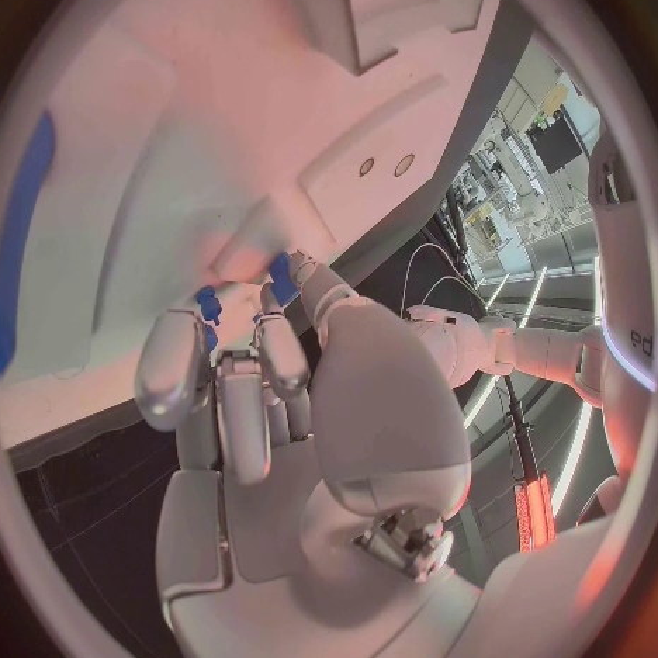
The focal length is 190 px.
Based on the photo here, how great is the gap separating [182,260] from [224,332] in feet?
0.414

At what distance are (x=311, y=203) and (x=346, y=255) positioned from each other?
15.7cm

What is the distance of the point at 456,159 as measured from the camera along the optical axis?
210mm

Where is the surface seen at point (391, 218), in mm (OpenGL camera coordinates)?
(97, 135, -262)

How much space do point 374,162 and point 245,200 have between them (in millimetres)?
86

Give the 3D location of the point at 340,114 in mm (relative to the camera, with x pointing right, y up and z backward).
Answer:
(7, 84, -70)

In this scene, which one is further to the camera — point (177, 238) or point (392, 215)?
point (392, 215)

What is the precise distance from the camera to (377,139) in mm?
89

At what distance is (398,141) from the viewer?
0.100m

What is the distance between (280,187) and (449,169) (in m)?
0.303

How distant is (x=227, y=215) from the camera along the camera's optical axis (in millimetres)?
79

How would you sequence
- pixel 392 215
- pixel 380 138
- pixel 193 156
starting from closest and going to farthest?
pixel 193 156 < pixel 380 138 < pixel 392 215

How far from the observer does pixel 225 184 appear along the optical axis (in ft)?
0.211

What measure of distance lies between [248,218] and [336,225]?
8.5cm

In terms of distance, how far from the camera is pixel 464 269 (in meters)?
0.575

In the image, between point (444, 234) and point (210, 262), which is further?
point (444, 234)

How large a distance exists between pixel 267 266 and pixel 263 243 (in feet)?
0.080

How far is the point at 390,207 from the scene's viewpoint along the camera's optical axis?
8.06 inches

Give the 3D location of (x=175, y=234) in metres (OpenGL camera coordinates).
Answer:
(-0.068, 0.034, -0.062)

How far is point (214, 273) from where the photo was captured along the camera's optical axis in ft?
0.347

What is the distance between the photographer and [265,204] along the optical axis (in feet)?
0.293

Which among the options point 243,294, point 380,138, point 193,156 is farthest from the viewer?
point 243,294

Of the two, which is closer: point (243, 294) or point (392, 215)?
point (243, 294)
